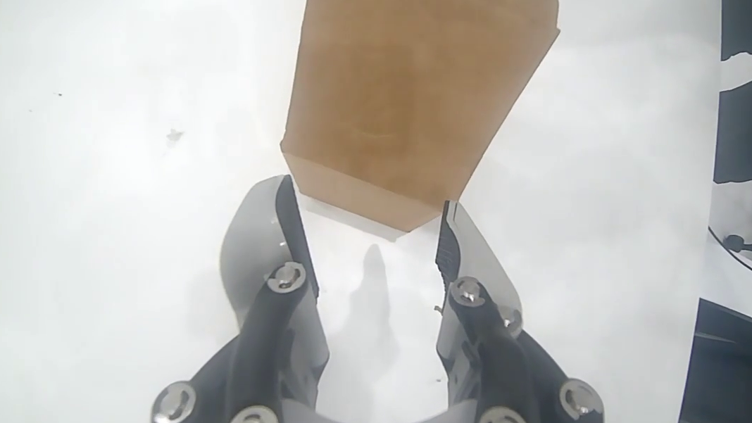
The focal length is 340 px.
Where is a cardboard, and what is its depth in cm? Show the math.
Position in the image: (422, 41)
Edge pixels: (301, 35), (503, 120)
Size in the image = √((503 − 301)² + (120 − 35)²) = 219 px
True size ≈ 7.2 cm
Depth = focal length × true size / size in the image = 340 × 7.2 / 219 = 11.2 cm
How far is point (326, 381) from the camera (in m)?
0.205
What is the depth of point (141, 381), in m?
0.188
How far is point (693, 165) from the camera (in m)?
0.288
